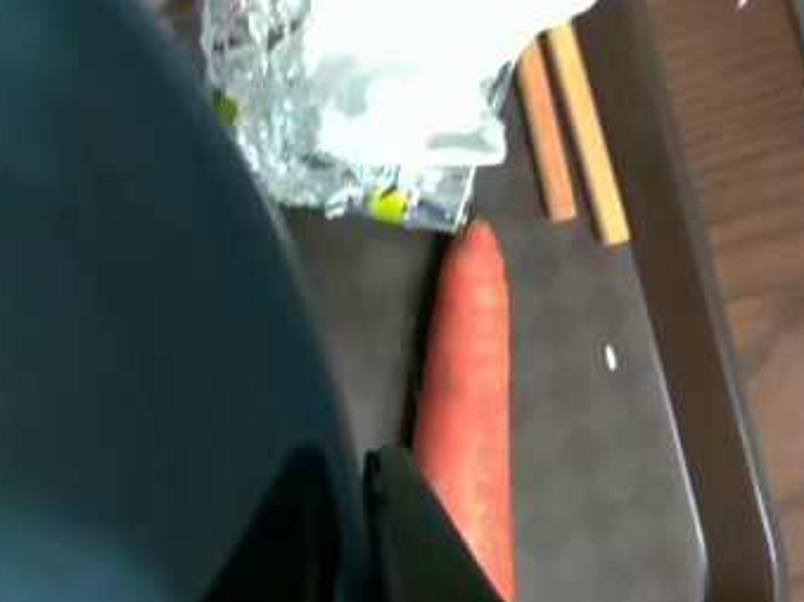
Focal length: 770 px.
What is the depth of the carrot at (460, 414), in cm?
18.8
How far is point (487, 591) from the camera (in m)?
0.060
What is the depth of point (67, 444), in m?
0.115
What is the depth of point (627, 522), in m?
0.214
